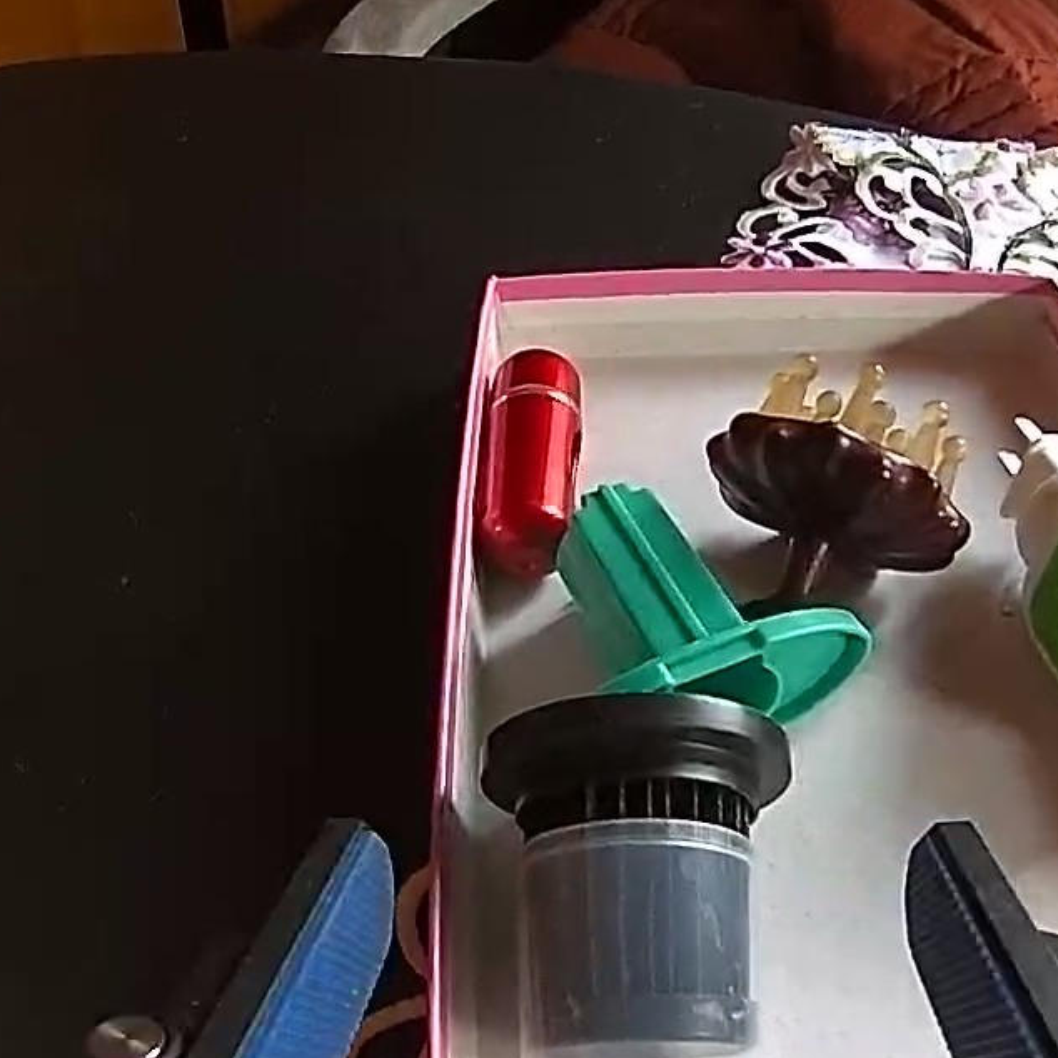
Operator: How do I get the red cylinder at (528, 481) to the location of the brown jacket at (1037, 65)? Answer in camera directions: left/right, up/down, forward/back.
A: left by 0.300 m, up by 0.324 m, forward by 0.358 m
B: right by 0.300 m, down by 0.324 m, forward by 0.358 m
C: right by 0.300 m, up by 0.324 m, forward by 0.358 m
D: left by 0.300 m, down by 0.324 m, forward by 0.358 m
Robot: C
Operator: Please say whether the red cylinder is narrow enough for gripper fingers that open to 0.01 m.
A: Yes
B: No
Robot: B
